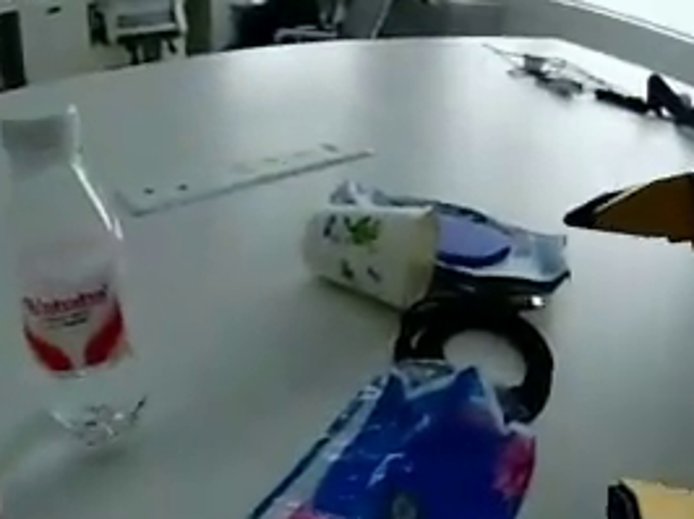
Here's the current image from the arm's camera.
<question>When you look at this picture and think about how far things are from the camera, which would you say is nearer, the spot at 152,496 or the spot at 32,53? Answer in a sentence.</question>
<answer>The spot at 152,496 is closer to the camera.</answer>
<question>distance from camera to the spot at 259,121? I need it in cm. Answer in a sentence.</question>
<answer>That's 71.8 centimeters.</answer>
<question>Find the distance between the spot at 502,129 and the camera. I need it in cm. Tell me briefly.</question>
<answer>78.2 centimeters, roughly.</answer>
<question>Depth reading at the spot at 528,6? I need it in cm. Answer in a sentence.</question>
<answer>I'd estimate 239.6 centimeters.</answer>
